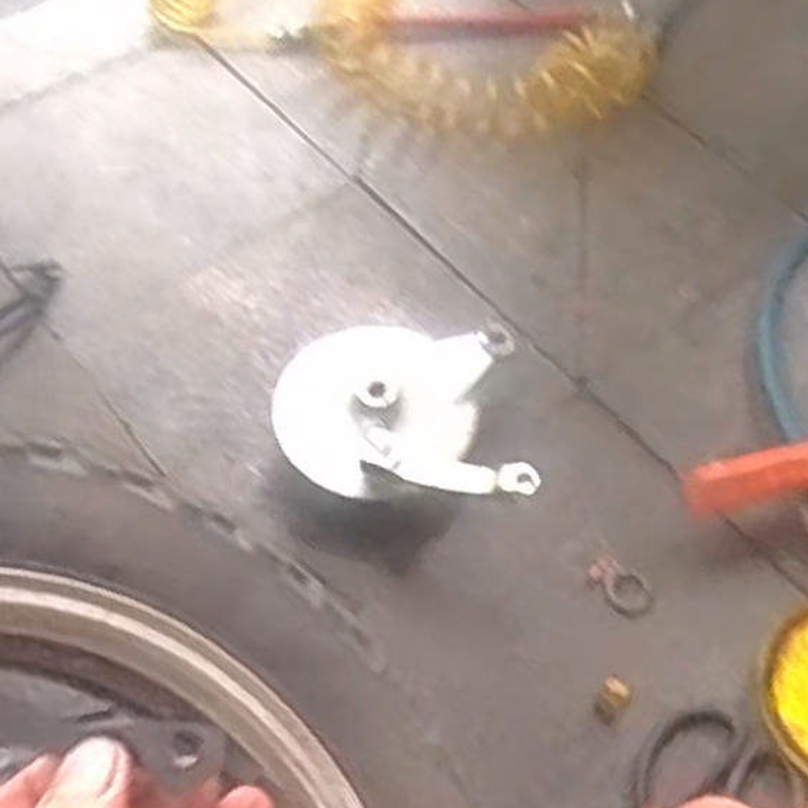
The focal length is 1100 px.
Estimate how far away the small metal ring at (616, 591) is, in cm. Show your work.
Edge pixels: (593, 559), (647, 613)
Physical size ≈ 5.3 cm
Size in the image = √((647 - 593)² + (613 - 559)²) = 76 px
Distance from the camera = focal length · physical size / size in the image = 1100 · 5.3 / 76 = 76.7 cm
